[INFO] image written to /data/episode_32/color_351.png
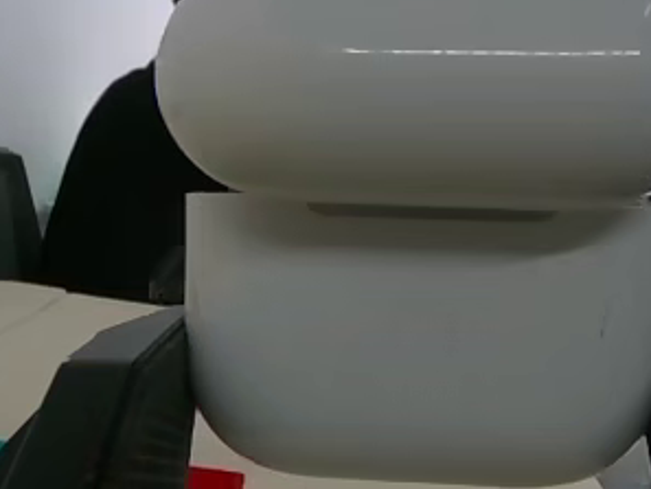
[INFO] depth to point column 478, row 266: 8.6 cm
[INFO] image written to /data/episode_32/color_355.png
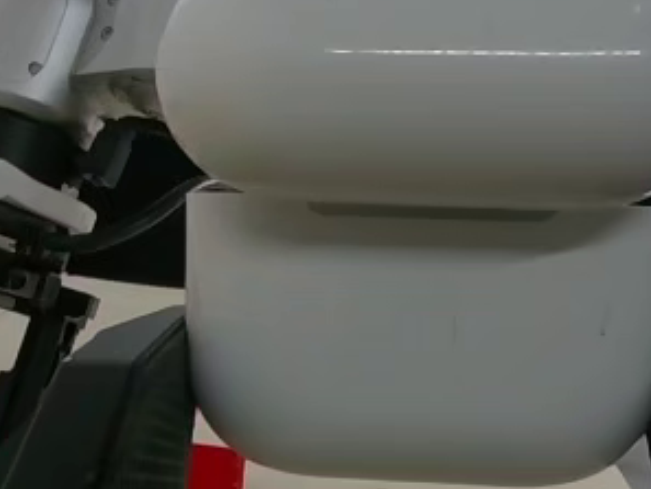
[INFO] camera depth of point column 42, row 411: 7.2 cm
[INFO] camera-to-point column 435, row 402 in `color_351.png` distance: 8.7 cm
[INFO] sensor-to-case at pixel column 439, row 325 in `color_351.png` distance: 8.7 cm
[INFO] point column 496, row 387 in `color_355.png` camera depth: 8.5 cm
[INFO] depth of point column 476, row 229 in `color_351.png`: 8.5 cm
